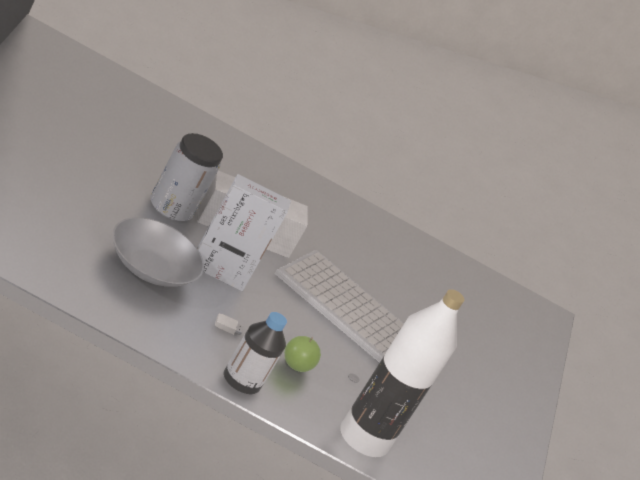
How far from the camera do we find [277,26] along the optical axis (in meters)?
5.628

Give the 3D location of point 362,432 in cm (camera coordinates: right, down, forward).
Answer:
(6.7, 30.4, 317.9)

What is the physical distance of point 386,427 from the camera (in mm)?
3165

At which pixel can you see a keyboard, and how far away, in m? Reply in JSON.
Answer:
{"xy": [342, 302], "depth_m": 3.477}

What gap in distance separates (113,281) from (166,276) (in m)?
0.107

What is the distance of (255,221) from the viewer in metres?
3.321

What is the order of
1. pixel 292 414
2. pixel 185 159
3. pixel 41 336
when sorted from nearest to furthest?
pixel 292 414 < pixel 185 159 < pixel 41 336

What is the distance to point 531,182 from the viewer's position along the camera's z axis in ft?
18.355

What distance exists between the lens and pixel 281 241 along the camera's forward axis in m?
3.519

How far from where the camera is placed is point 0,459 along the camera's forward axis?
12.313ft

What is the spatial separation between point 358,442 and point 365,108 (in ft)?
7.870

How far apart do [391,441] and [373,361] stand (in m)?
0.244

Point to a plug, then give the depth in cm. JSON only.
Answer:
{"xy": [228, 324], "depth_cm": 328.2}

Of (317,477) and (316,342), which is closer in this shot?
(316,342)

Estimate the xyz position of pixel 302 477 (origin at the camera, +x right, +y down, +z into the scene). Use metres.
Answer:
(-0.036, 0.486, 4.120)

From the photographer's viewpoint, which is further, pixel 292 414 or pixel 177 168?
pixel 177 168

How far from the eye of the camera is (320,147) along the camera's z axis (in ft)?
17.091

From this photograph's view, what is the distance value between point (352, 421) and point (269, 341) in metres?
0.193

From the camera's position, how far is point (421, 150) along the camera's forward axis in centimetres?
544.7
